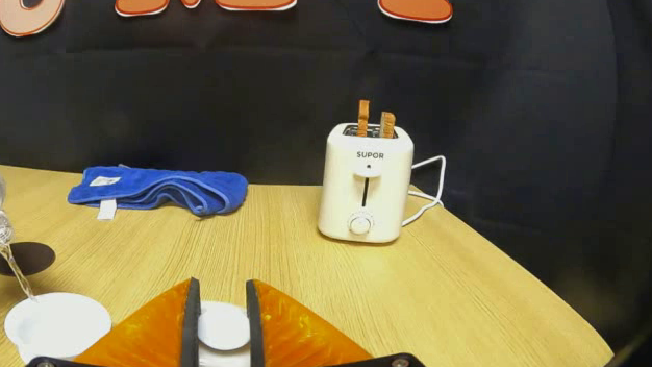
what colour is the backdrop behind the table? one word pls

Black

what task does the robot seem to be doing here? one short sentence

It seems to be making toast, with bread sticking out of the toaster slots.

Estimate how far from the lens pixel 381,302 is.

32.0 centimetres.

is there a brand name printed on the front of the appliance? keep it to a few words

Yes, it says SUPOR.

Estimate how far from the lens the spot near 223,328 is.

11.7 centimetres.

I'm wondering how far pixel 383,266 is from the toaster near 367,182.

11.8 centimetres.

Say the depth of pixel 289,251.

42.3 centimetres.

